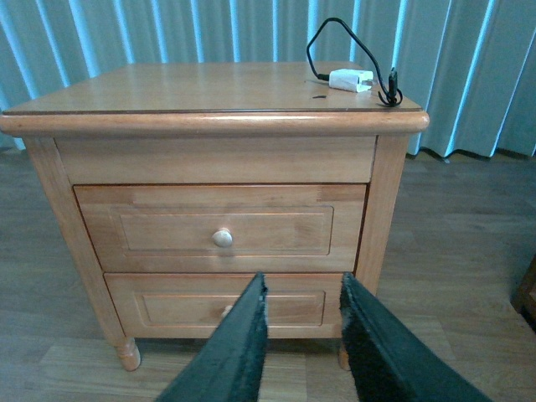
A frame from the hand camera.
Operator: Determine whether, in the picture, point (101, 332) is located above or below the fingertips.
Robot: Below
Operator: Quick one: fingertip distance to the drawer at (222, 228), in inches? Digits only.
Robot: 13.9
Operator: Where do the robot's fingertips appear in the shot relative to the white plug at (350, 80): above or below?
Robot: Below
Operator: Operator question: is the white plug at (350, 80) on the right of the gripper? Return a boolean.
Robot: True
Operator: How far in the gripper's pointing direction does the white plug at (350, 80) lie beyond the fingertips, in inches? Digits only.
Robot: 15.1
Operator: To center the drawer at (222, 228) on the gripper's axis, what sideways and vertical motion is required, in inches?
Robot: 2.8 to the left; 7.1 down
